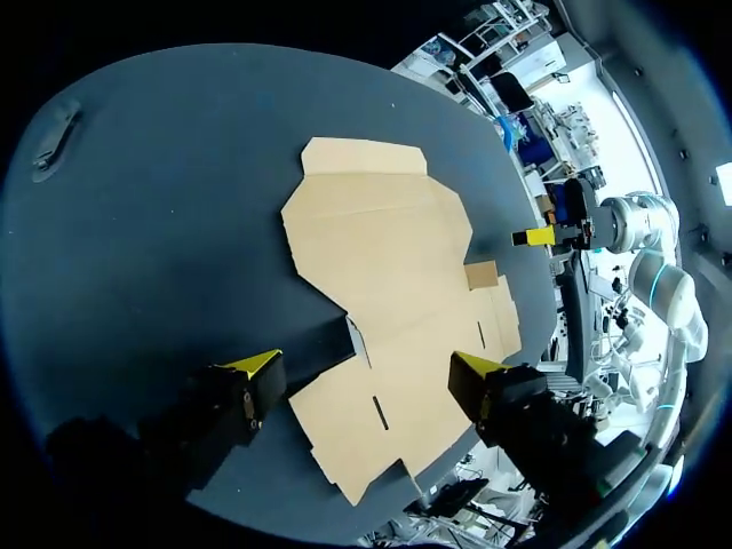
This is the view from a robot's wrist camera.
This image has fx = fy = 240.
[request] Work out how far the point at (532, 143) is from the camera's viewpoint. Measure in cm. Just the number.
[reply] 301.7
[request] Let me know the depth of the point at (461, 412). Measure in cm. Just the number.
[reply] 26.1
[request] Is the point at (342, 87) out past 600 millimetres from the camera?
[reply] no
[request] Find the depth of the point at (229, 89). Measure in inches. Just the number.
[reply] 7.3
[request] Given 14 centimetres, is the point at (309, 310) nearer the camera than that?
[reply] no
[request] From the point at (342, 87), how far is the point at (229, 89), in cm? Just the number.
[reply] 16.4
